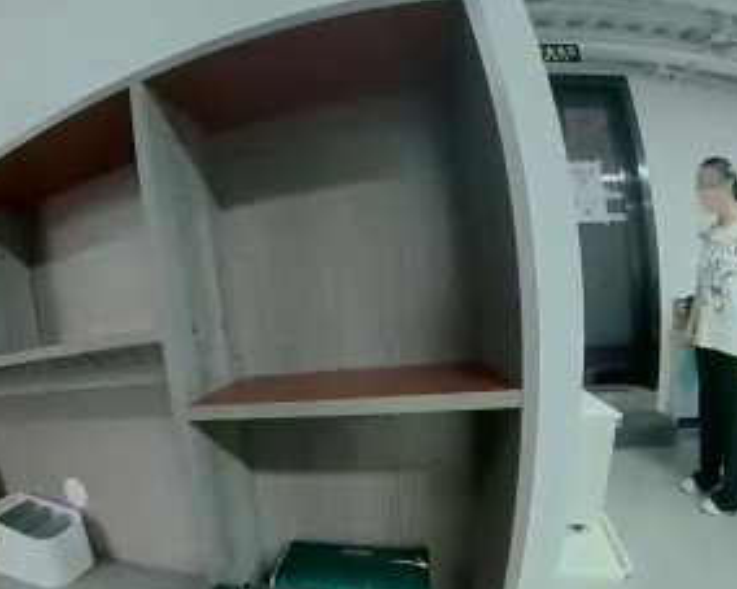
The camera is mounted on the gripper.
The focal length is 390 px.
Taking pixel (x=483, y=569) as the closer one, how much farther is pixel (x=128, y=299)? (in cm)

~9.3 cm

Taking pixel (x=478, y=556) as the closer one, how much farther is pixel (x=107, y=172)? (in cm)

~6.7 cm

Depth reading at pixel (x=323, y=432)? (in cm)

~39.3 cm

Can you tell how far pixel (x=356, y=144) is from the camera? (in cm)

~39.5 cm

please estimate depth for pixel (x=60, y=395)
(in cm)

~41.7 cm

